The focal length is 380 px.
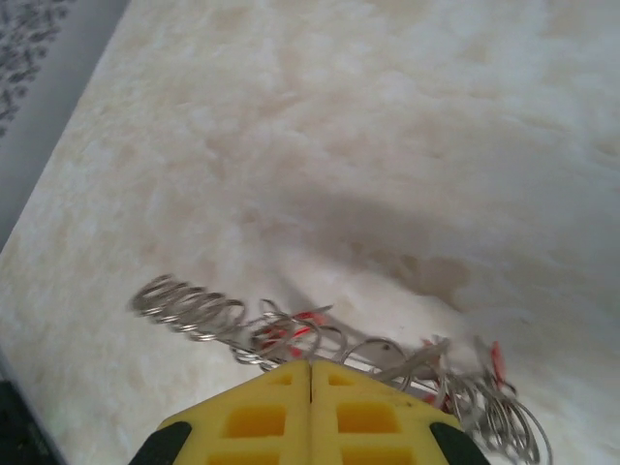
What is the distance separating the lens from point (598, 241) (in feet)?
0.61

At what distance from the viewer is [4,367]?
1.376ft

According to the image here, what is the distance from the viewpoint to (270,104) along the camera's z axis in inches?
12.69

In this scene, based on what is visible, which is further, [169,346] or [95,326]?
[95,326]

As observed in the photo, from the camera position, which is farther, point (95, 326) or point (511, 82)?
point (95, 326)

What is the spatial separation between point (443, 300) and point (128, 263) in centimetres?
28.8

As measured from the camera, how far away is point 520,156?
214 mm

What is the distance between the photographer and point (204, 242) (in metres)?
0.32

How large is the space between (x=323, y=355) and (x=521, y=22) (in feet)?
0.79

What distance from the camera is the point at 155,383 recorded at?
11.96 inches

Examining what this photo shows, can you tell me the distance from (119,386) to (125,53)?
1.291ft

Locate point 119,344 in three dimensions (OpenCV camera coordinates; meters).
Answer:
(-0.169, 0.096, 0.336)

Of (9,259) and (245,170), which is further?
(9,259)

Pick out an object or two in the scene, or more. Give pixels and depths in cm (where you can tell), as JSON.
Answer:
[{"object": "table", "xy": [387, 116], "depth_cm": 26.3}, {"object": "keys", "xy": [291, 331], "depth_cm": 25.5}, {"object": "keyring", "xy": [199, 312]}]

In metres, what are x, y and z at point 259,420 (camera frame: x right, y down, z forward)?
(-0.010, 0.035, 0.073)

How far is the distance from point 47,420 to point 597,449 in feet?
1.41

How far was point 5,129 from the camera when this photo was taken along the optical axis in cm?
50.6

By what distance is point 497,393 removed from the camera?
0.621 ft
